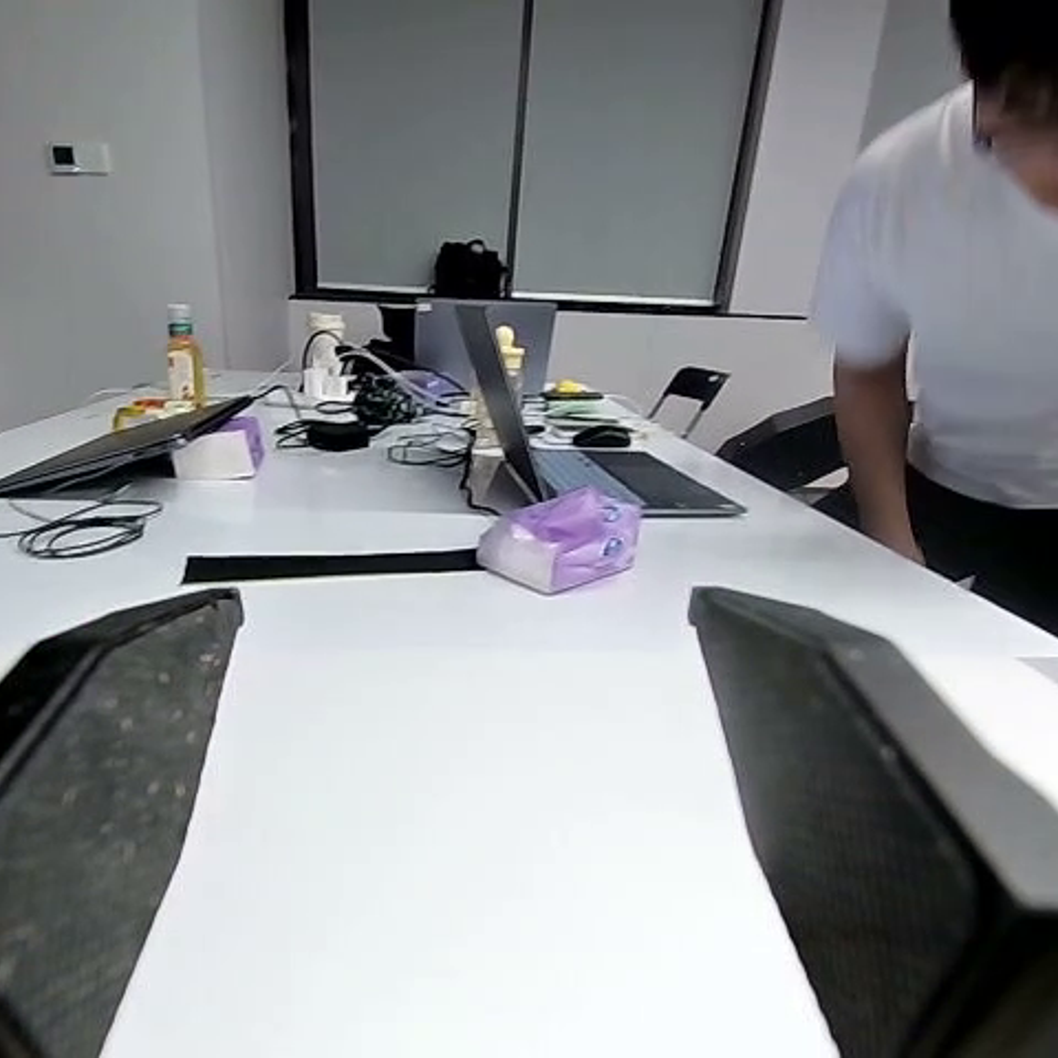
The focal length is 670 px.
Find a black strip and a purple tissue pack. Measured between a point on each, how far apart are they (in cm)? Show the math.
Black strip: at (241, 567), depth ≈ 58.3 cm
Purple tissue pack: at (569, 541), depth ≈ 55.7 cm
Gap across the image ≈ 28.3 cm
Depth gap = 58.3 - 55.7 = 2.6 cm
Total distance = √(gap across the image² + depth gap²) = √(28.3² + 2.6²) = 28.4 cm
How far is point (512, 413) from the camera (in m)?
0.75
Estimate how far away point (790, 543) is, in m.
0.73
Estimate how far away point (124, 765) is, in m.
0.07
